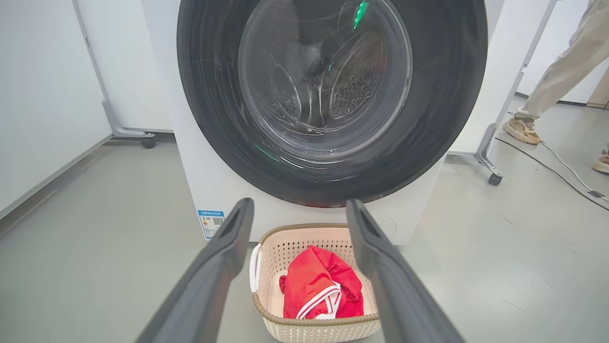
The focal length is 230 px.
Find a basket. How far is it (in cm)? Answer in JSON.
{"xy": [309, 329], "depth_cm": 35.4}
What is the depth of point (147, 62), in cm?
86.2
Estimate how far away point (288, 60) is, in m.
0.432
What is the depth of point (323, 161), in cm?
47.2
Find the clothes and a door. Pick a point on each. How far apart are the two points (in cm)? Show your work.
Clothes: pixel (319, 286), depth ≈ 44.5 cm
Door: pixel (442, 95), depth ≈ 34.3 cm
Difference across the image ≈ 37.9 cm
Depth difference = 44.5 − 34.3 = 10.2 cm
Distance = √(difference across the image² + depth difference²) = √(37.9² + 10.2²) = 39.2 cm
